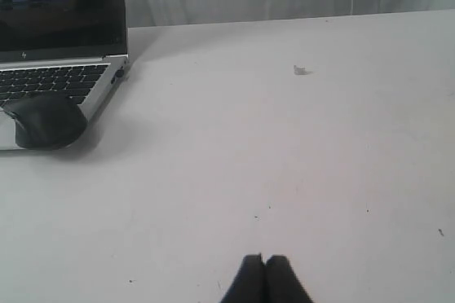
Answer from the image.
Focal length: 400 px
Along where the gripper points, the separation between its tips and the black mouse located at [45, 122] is 26.5 cm.
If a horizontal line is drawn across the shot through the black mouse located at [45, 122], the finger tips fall below it.
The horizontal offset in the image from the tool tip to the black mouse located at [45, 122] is 19.8 cm to the left.
